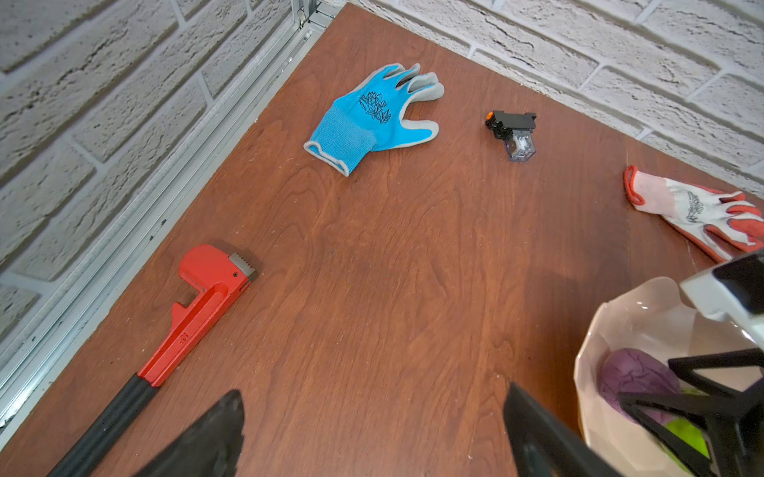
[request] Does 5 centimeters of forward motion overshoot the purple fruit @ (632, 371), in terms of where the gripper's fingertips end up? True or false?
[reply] False.
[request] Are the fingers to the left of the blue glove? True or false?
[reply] False.
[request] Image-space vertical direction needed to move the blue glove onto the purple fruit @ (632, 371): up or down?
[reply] Down.
